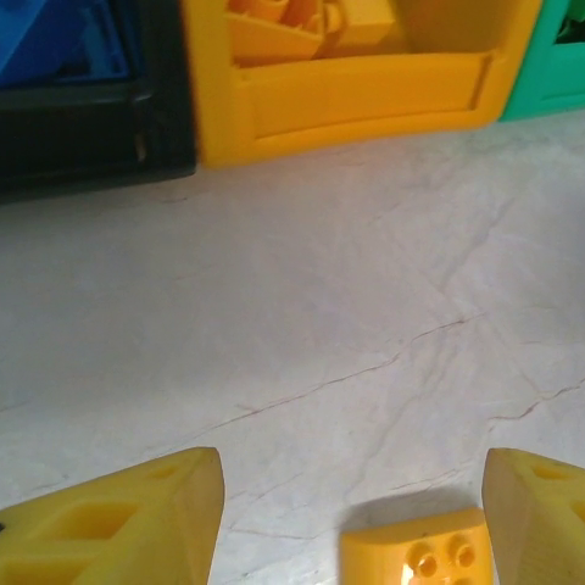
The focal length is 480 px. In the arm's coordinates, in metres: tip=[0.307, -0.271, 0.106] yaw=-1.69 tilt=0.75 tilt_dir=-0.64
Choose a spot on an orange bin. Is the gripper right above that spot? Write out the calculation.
Orange bin: pixel (293, 76)
Where the gripper would land: (249, 433)
Gap right in the picture ≈ -0.004 m
Gap up in the picture ≈ 0.105 m
Picture right, in the arm's axes = (cos(yaw), sin(yaw)) = (cos(-1.69), sin(-1.69)) = (-0.119, -0.993)
Picture up, in the arm's axes = (-sin(yaw), cos(yaw)) = (0.993, -0.119)
Move = gap right × picture right + gap up × picture up = -0.004 × (-0.119, -0.993) + 0.105 × (0.993, -0.119) = (0.105, -0.009) m
Goal = tip + move = (0.307, -0.271) + (0.105, -0.009) = (0.412, -0.280) m
Length of the move = √(0.105² + (-0.009)²) = 0.105 m
Lined up (within 0.02 m)? 0.105 ≥ 0.02, so no
